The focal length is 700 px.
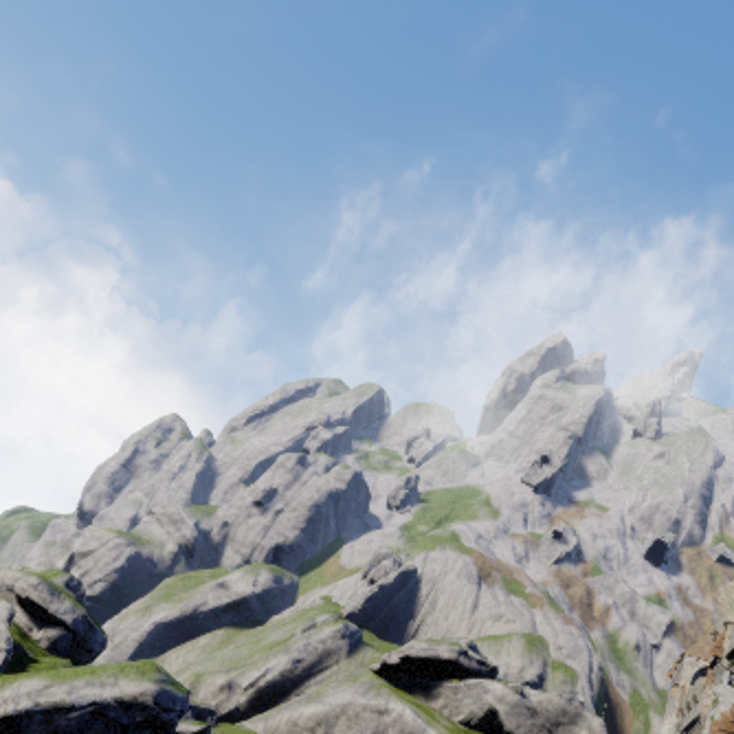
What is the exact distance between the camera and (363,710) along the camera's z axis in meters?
48.2

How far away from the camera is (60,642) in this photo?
152ft

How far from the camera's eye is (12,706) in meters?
36.6

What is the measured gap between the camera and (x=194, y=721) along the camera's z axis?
160 feet

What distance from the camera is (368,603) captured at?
241ft

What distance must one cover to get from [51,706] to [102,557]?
44502mm

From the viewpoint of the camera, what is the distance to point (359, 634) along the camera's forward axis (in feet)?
220

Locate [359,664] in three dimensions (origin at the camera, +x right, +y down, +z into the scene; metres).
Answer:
(-0.65, 29.00, 64.25)

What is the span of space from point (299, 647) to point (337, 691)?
9839 millimetres

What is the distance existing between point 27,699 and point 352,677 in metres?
26.0

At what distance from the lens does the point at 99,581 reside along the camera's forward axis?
7709 centimetres

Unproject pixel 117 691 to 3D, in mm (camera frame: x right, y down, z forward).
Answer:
(-13980, 18500, 38357)

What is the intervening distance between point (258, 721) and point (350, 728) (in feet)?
29.8

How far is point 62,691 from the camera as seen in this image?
37625mm

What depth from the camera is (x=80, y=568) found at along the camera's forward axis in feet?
257

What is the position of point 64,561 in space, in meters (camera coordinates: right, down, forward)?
(-33.48, 22.40, 78.81)
